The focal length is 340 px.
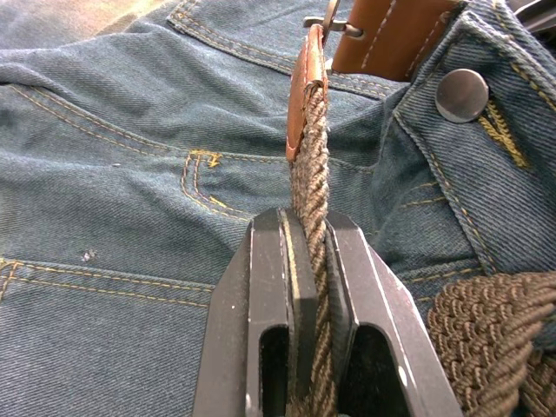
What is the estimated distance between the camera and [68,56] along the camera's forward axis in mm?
202

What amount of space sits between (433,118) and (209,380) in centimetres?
10.4

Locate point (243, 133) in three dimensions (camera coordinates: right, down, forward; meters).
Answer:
(-0.016, -0.038, 0.172)

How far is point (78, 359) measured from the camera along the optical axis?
0.139m

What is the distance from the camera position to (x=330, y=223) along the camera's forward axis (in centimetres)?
7.4

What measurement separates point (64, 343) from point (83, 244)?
0.043 metres

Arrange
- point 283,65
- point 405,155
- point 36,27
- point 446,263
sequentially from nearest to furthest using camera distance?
1. point 446,263
2. point 405,155
3. point 283,65
4. point 36,27

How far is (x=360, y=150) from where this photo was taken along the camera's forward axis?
16.3 cm

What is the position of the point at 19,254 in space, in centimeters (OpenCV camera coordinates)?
(-12.4, 2.2, 16.3)

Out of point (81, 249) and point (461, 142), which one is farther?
point (81, 249)

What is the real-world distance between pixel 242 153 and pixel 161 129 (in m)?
0.049

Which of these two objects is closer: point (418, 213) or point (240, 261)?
point (240, 261)

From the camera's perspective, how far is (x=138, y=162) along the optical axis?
175mm

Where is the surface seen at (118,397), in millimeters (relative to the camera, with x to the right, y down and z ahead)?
(-61, 74, 131)

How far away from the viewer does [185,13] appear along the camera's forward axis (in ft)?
0.755

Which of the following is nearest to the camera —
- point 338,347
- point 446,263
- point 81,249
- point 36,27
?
point 338,347

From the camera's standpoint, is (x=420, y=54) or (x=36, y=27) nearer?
(x=420, y=54)

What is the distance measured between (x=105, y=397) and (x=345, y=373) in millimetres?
114

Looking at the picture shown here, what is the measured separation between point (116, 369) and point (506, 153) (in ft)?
0.518

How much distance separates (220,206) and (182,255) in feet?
0.090

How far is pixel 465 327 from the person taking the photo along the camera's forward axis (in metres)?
0.083

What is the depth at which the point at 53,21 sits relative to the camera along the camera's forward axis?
258 millimetres

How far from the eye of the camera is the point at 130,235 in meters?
0.156
